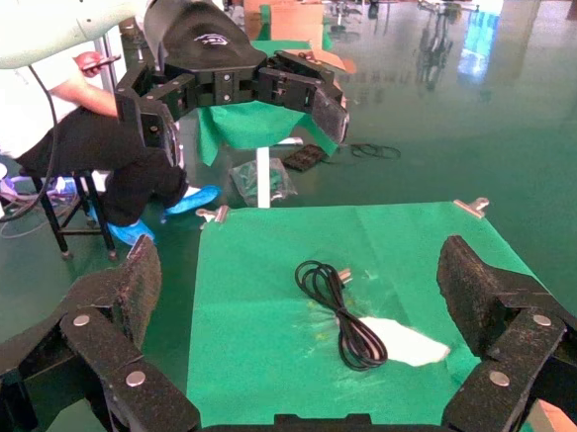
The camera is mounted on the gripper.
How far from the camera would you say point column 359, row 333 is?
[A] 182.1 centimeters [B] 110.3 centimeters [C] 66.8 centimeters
C
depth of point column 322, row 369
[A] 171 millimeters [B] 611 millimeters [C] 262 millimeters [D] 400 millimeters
B
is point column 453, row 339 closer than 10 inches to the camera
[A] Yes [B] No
B
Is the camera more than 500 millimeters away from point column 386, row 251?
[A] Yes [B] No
A
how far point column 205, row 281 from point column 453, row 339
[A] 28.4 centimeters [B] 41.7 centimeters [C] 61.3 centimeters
B
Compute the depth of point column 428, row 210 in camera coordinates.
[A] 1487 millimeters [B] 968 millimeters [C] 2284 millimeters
B
